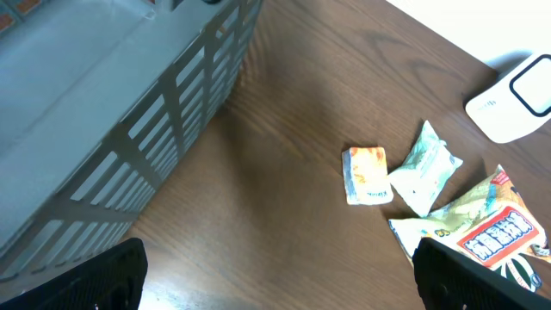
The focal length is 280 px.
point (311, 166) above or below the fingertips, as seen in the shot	above
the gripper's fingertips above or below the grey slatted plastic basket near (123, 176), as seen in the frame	below
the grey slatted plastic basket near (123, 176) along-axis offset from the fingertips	0.063m
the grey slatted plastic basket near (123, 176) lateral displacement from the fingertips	0.085m to the left
